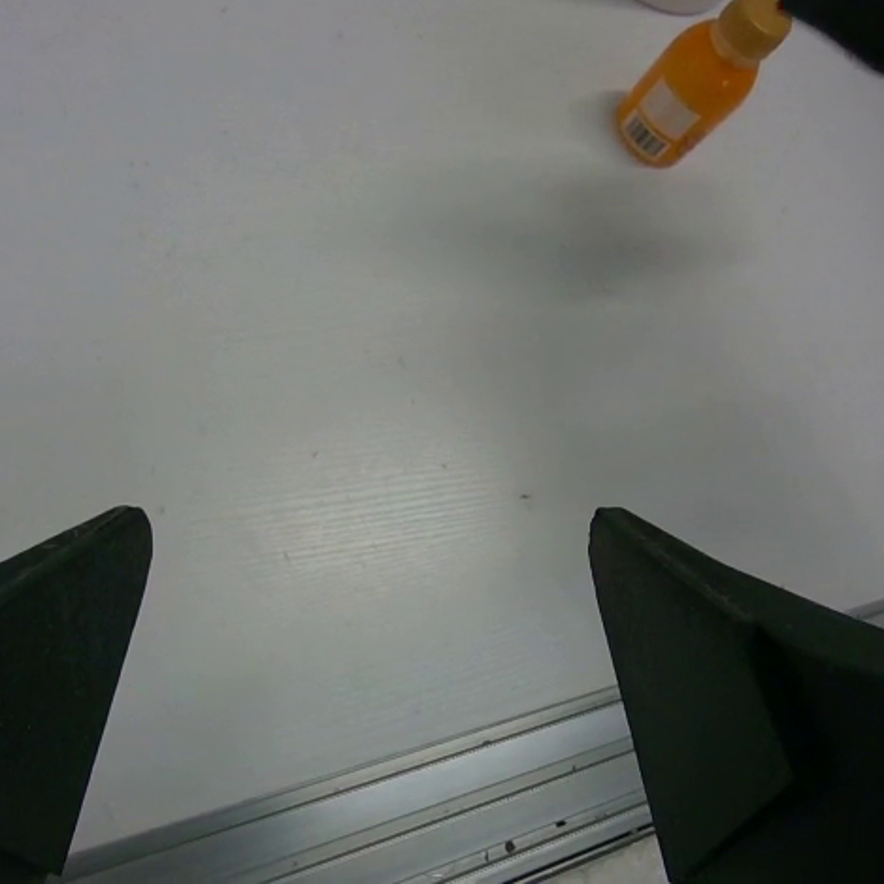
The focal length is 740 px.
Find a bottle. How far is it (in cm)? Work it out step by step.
Location: (703, 74)
Endpoints: (673, 42), (737, 106)
Size in pixels = √((737 - 673)² + (106 - 42)²) = 91 px
True size ≈ 5.9 cm
Depth = focal length · true size / size in pixels = 740 · 5.9 / 91 = 48.0 cm
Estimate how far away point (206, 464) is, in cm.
37.8
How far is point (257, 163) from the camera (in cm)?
43.1
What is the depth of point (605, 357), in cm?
47.4
